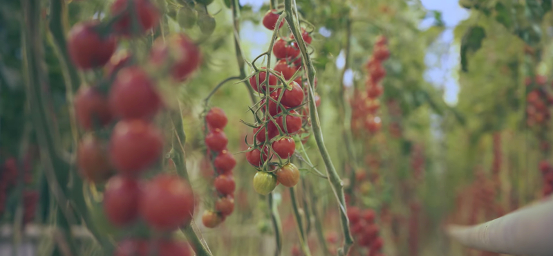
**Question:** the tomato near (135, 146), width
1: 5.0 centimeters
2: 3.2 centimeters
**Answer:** 2

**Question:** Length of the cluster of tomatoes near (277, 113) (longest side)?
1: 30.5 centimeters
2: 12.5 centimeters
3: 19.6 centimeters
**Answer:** 3

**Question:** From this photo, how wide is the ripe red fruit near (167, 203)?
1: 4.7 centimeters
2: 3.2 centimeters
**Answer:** 2

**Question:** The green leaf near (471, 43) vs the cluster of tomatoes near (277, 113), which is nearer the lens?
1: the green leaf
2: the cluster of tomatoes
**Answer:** 2

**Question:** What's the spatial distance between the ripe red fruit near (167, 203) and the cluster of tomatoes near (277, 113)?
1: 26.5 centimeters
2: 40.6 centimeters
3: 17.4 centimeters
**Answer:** 1

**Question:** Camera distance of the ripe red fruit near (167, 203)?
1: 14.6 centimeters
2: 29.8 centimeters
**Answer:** 2

